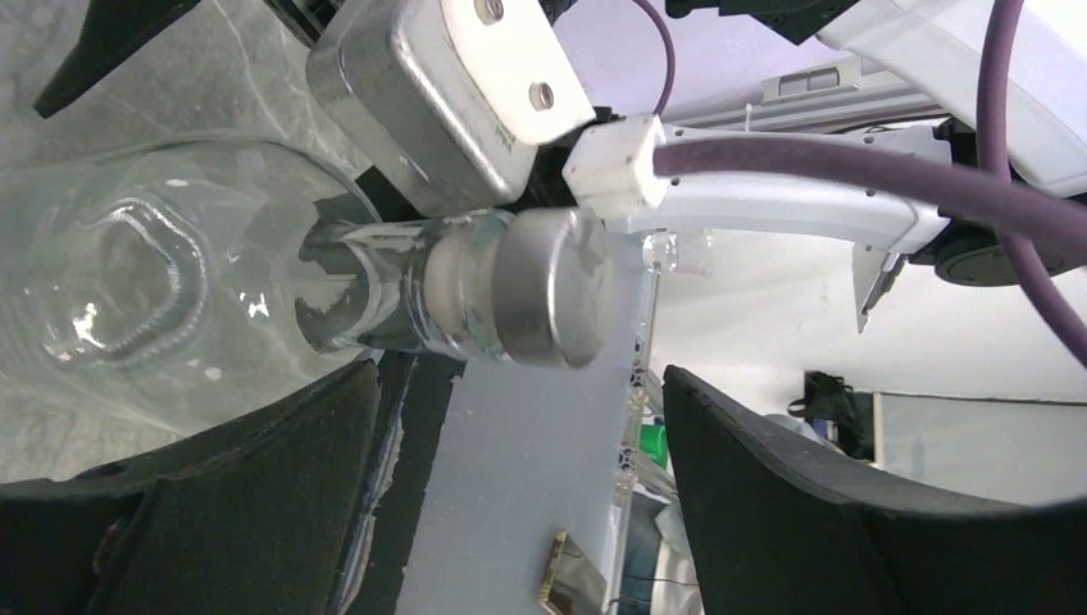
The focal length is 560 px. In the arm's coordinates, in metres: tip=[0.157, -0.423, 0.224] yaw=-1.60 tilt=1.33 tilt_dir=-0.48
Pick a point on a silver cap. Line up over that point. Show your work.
Silver cap: pixel (553, 262)
Going straight down, the gripper lands at: (137, 383)
Gap right in the picture ≈ -0.045 m (measured parallel to the ground, though from here the point appears right of the landing spot)
Gap up in the picture ≈ 0.017 m
Picture right, in the arm's axes = (cos(yaw), sin(yaw)) = (cos(-1.60), sin(-1.60)) = (-0.029, -1.000)
Picture up, in the arm's axes = (-sin(yaw), cos(yaw)) = (1.000, -0.029)
Move = gap right × picture right + gap up × picture up = -0.045 × (-0.029, -1.000) + 0.017 × (1.000, -0.029) = (0.018, 0.045) m
Goal = tip + move = (0.157, -0.423) + (0.018, 0.045) = (0.175, -0.378) m
Distance to move = √(0.018² + 0.045²) = 0.048 m
Already lined up (within 0.02 m)? 0.048 ≥ 0.02, so no
